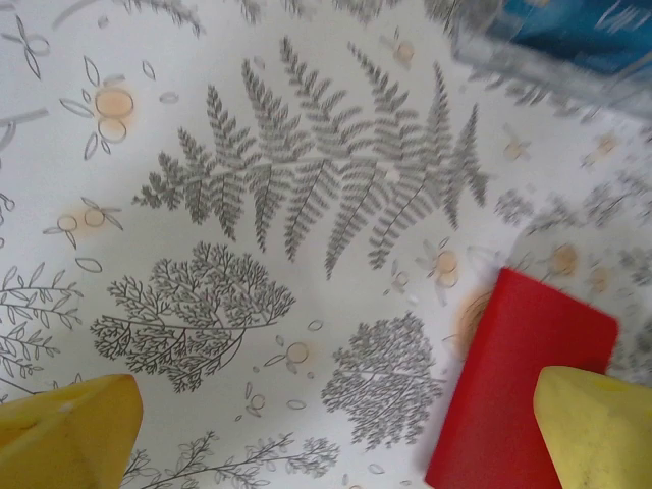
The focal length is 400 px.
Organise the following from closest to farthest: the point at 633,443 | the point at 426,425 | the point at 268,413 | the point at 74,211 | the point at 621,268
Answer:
the point at 633,443, the point at 74,211, the point at 268,413, the point at 426,425, the point at 621,268

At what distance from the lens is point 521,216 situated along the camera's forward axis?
203mm

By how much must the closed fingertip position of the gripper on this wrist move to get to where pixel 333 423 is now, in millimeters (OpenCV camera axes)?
(0, 45, 82)

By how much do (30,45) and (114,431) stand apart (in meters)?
0.138

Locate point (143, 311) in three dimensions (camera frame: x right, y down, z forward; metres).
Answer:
(-0.072, 0.026, 0.152)

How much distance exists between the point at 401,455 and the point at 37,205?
18.6 centimetres

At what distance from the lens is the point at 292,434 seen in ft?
0.560

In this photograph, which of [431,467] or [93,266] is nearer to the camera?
[93,266]

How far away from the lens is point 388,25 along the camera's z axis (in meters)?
0.179

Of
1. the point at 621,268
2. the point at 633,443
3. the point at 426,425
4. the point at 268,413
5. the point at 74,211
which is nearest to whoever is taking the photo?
the point at 633,443

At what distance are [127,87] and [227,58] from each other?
4.0 cm

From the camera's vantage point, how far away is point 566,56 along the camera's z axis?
0.201 m

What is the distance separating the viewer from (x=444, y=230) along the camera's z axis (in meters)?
0.190

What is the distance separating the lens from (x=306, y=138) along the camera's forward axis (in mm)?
169

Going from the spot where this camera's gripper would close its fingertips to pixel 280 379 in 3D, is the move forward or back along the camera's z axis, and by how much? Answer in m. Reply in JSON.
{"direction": "forward", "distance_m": 0.075}

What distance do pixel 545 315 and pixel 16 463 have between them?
0.654 ft

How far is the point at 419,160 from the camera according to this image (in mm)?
185

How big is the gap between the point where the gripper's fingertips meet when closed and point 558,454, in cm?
5.0

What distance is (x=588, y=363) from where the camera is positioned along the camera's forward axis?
19.7 centimetres

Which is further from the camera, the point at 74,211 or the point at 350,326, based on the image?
the point at 350,326

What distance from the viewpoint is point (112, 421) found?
84 millimetres

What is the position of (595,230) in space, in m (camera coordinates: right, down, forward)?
(0.147, -0.008, 0.217)

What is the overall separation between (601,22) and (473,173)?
8.7cm

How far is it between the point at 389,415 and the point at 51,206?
0.164 meters

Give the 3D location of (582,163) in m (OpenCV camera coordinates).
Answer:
(0.137, -0.044, 0.213)

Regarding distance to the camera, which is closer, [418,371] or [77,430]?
[77,430]

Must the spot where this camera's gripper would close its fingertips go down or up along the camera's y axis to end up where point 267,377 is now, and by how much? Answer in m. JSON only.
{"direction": "down", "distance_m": 0.021}
